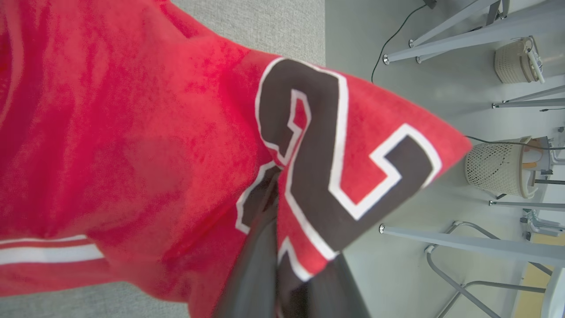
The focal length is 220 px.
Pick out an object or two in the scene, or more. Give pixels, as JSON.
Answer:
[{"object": "woven basket", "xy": [494, 165]}, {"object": "floor", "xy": [431, 79]}, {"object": "garment", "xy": [132, 132]}]

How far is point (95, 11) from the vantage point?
0.132 meters
